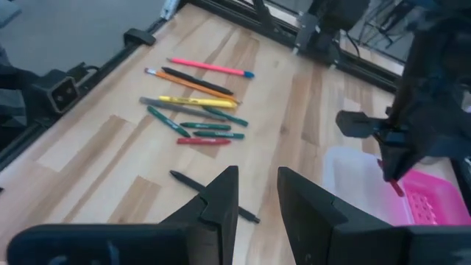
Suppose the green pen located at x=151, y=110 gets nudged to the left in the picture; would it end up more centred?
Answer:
no
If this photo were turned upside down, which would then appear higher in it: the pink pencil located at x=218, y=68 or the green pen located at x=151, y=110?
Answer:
the green pen
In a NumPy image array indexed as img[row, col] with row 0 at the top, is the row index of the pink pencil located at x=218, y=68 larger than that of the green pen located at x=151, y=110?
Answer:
no
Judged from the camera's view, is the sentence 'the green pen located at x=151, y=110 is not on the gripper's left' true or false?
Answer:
false
